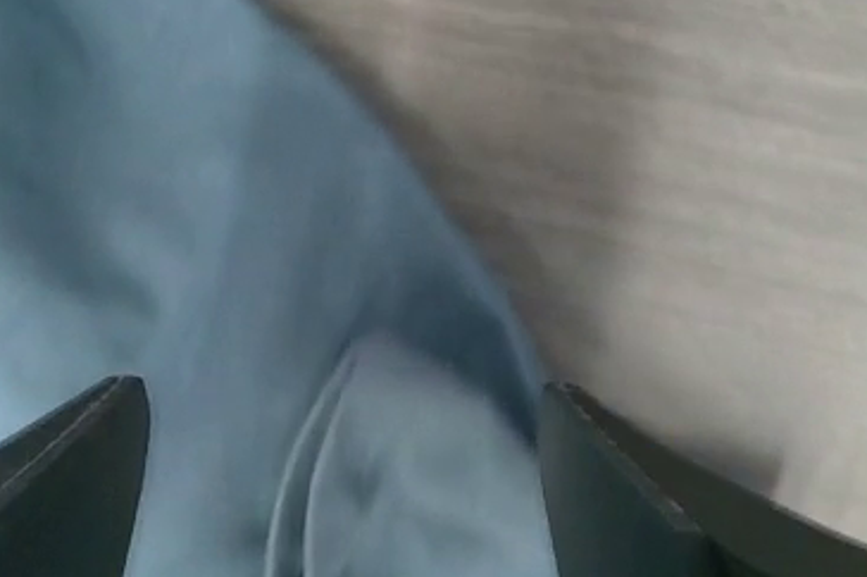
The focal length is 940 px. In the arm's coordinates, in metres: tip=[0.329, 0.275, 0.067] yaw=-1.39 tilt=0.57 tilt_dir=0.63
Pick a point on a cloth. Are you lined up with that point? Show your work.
Cloth: pixel (375, 528)
Spot straight below the gripper: (392, 315)
Error right in the picture ≈ 0.000 m
Error up in the picture ≈ -0.041 m
Picture right, in the arm's axes = (cos(yaw), sin(yaw)) = (cos(-1.39), sin(-1.39)) = (0.180, -0.984)
Picture up, in the arm's axes = (-sin(yaw), cos(yaw)) = (0.984, 0.180)
Move = error right · picture right + error up · picture up = 0.000 · (0.180, -0.984) + (-0.041) · (0.984, 0.180) = (-0.040, -0.007) m
Goal = tip + move = (0.329, 0.275) + (-0.040, -0.007) = (0.289, 0.268) m
Distance to move = √((-0.040)² + (-0.007)²) = 0.041 m
Lined up (within 0.02 m)? 0.041 ≥ 0.02, so no
